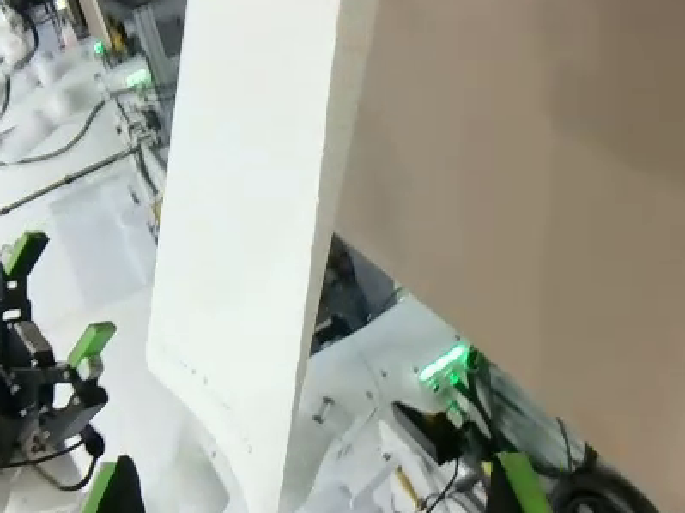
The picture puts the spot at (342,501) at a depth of 1186 millimeters.
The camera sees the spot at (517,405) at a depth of 836 millimeters.
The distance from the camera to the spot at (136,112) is 2567 millimeters.
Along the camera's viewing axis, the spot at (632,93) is 274 millimeters out.
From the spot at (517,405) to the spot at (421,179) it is 467 millimeters.
